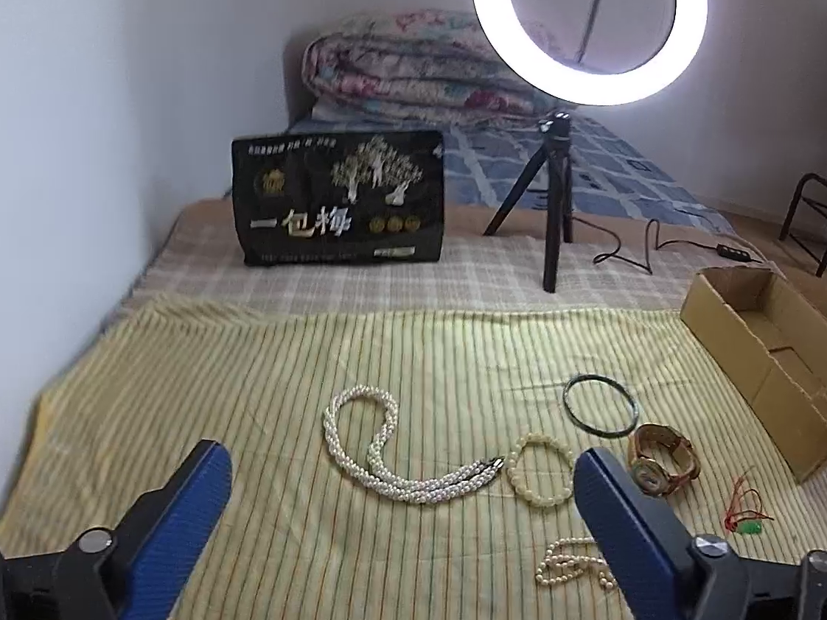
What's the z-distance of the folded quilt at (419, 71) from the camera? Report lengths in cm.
It's about 105.5 cm away.
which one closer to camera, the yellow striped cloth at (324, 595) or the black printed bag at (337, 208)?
That's the yellow striped cloth.
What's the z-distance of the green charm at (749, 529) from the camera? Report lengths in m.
I'd say 0.245 m.
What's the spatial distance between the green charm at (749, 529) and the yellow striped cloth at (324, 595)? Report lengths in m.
The distance is about 0.315 m.
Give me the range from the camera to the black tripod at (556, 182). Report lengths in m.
Roughly 0.476 m from the viewpoint.
